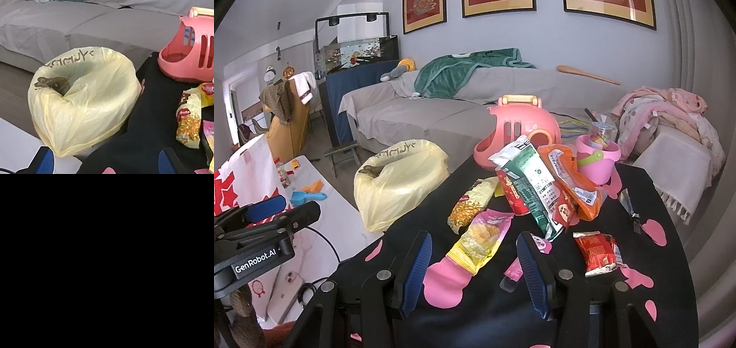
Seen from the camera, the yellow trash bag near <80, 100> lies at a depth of 34.9 cm.
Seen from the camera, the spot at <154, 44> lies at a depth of 85.7 cm.
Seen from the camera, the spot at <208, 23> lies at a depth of 41.4 cm.
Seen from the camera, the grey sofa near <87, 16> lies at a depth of 119.3 cm.
